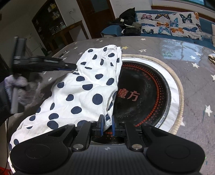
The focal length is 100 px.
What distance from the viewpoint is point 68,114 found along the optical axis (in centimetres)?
16.9

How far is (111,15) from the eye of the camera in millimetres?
1757

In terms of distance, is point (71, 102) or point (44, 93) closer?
point (71, 102)

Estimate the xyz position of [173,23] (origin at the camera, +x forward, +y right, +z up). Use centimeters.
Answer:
(103.3, 104.3, 109.5)

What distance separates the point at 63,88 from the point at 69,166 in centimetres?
18.4

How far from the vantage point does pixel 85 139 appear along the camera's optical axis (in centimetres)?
6.5

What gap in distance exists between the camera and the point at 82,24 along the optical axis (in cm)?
228.5

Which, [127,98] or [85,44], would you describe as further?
[85,44]

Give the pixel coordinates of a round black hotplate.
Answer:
[145,94]

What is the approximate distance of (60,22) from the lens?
2306mm

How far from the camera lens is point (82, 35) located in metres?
2.61

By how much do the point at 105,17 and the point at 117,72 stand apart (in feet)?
8.40

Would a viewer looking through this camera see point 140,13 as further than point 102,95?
Yes

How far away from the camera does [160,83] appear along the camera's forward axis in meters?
0.19

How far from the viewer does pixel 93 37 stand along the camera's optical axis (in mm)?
2571

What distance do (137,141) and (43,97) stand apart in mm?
334

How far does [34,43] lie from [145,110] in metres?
5.15

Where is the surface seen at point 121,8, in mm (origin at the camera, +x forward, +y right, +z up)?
(1513, 281, 1762)
